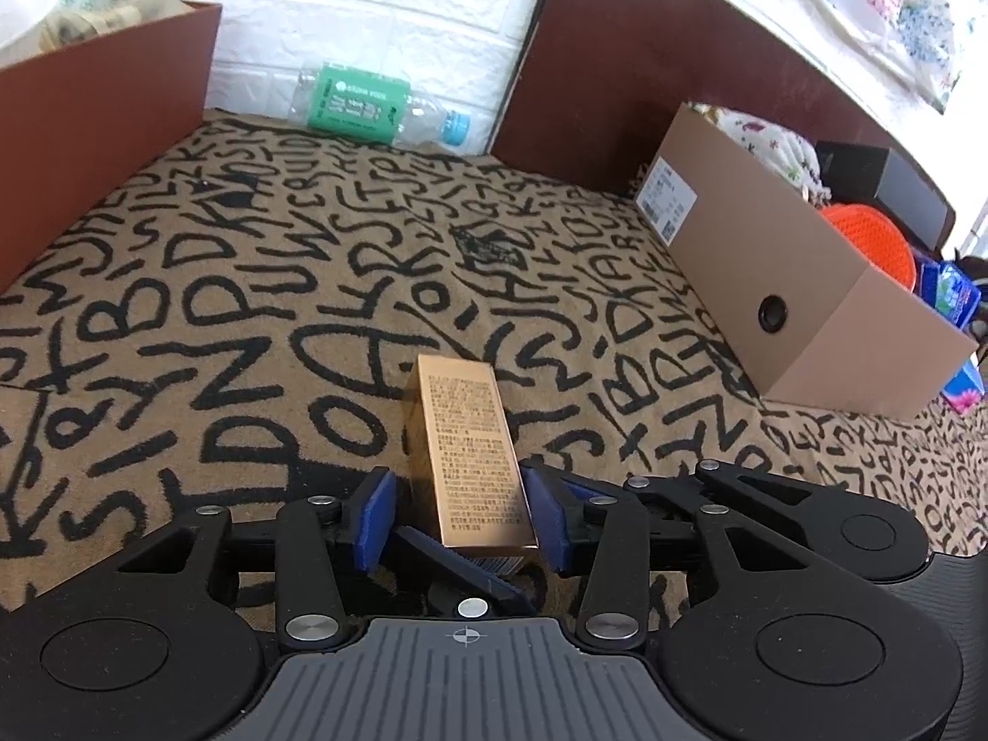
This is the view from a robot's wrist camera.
2 cm wide hole, the slim gold carton pass or not
(Y/N)

N.

How far are the tan cardboard box seen at (803, 275) and the slim gold carton seen at (473, 451) from each other (centimetres)?

25.1 cm.

When you look at this photo, can you tell me which of the two, the tan cardboard box seen at (803, 275) or the brown box seen at (53, 145), is positioned farther away from the camera that took it?

The tan cardboard box.

